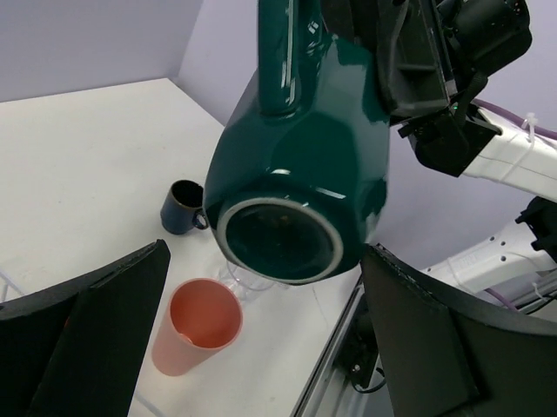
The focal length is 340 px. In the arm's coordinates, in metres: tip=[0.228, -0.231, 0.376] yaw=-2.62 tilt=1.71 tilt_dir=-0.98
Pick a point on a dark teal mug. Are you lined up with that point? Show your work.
Dark teal mug: pixel (297, 182)
Spot straight below the gripper: (263, 251)
Gap right in the image ≈ -0.009 m, after correcting for the viewing angle (in raw pixels, the point is right of the landing spot)
Gap up in the image ≈ -0.009 m, after correcting for the viewing angle (in raw pixels, the point is above the landing spot)
Image right, in the arm's axes = (cos(yaw), sin(yaw)) = (cos(-2.62), sin(-2.62)) = (-0.867, -0.498)
Image up, in the arm's axes = (-sin(yaw), cos(yaw)) = (0.498, -0.867)
Move = gap right × image right + gap up × image up = -0.009 × (-0.867, -0.498) + (-0.009) × (0.498, -0.867) = (0.003, 0.012) m
Goal = tip + move = (0.228, -0.231) + (0.003, 0.012) = (0.231, -0.219) m
Distance to move = √(0.003² + 0.012²) = 0.012 m
Lined up (within 0.02 m)? 0.012 < 0.02, so yes
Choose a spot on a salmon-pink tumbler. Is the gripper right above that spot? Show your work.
Salmon-pink tumbler: pixel (202, 321)
Spot straight below the gripper: (263, 251)
Gap right in the image ≈ 0.050 m, after correcting for the viewing angle (in raw pixels, the point is left of the landing spot)
Gap up in the image ≈ 0.131 m, after correcting for the viewing angle (in raw pixels, the point is below the landing spot)
Image right, in the arm's axes = (cos(yaw), sin(yaw)) = (cos(-2.62), sin(-2.62)) = (-0.867, -0.498)
Image up, in the arm's axes = (-sin(yaw), cos(yaw)) = (0.498, -0.867)
Move = gap right × image right + gap up × image up = 0.050 × (-0.867, -0.498) + 0.131 × (0.498, -0.867) = (0.022, -0.138) m
Goal = tip + move = (0.228, -0.231) + (0.022, -0.138) = (0.250, -0.369) m
Distance to move = √(0.022² + (-0.138)²) = 0.140 m
Lined up (within 0.02 m)? 0.140 ≥ 0.02, so no
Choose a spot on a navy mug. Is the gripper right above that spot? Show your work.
Navy mug: pixel (183, 213)
Spot straight below the gripper: (263, 251)
Gap right in the image ≈ -0.014 m
Gap up in the image ≈ 0.299 m
Image right, in the arm's axes = (cos(yaw), sin(yaw)) = (cos(-2.62), sin(-2.62)) = (-0.867, -0.498)
Image up, in the arm's axes = (-sin(yaw), cos(yaw)) = (0.498, -0.867)
Move = gap right × image right + gap up × image up = -0.014 × (-0.867, -0.498) + 0.299 × (0.498, -0.867) = (0.161, -0.252) m
Goal = tip + move = (0.228, -0.231) + (0.161, -0.252) = (0.389, -0.483) m
Distance to move = √(0.161² + (-0.252)²) = 0.299 m
Lined up (within 0.02 m)? 0.299 ≥ 0.02, so no
